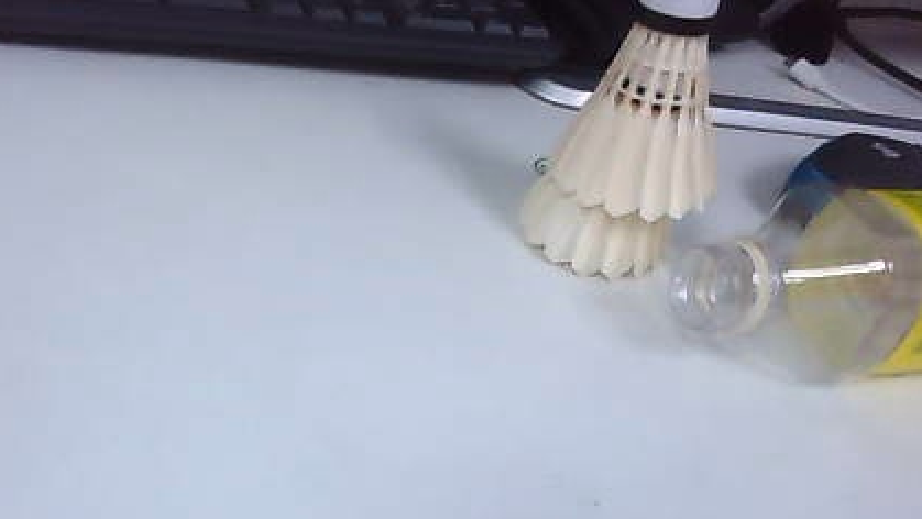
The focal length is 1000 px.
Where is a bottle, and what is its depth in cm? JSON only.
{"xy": [901, 278], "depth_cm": 32.4}
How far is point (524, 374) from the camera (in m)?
0.323
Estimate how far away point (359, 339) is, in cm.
31.8
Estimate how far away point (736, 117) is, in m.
0.511
